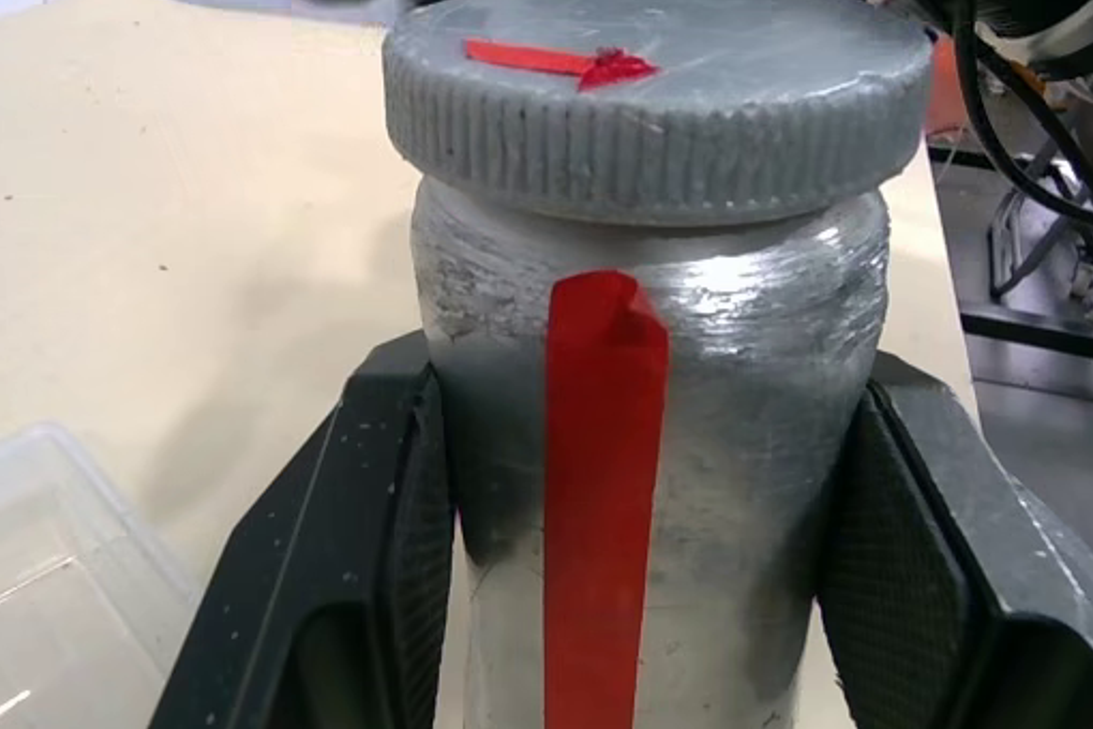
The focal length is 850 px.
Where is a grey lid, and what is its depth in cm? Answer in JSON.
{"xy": [674, 95], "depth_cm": 5.9}
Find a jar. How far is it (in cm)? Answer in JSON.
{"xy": [738, 423], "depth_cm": 6.7}
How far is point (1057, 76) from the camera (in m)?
0.269
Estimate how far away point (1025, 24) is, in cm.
25.7
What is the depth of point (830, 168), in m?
0.062
